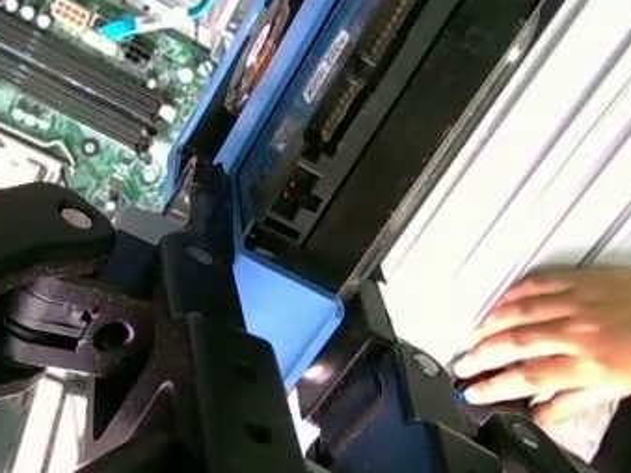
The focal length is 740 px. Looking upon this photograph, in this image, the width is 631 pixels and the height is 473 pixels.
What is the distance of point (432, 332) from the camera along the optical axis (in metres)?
0.541

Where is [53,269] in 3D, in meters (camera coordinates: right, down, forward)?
(-0.035, 0.004, 0.095)

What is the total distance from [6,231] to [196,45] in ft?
1.140

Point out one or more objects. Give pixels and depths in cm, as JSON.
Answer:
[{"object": "disk", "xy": [326, 53], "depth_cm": 13.6}]

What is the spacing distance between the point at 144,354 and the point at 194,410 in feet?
0.100

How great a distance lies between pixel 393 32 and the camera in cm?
12.7

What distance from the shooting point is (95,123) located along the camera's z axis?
423 millimetres

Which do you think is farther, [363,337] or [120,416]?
[363,337]

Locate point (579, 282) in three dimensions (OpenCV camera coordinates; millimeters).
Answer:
(178, 32, 517)

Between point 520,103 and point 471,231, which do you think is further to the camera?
point 471,231

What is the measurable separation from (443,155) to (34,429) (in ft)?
1.267

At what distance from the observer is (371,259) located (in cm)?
13.9

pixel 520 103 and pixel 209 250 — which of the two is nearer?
pixel 209 250

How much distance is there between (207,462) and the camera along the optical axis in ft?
0.241

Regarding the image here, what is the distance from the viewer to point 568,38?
1.531 feet

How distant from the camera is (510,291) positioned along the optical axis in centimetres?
52.6

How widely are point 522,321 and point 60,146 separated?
320mm

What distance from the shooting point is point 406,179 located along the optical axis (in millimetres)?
135
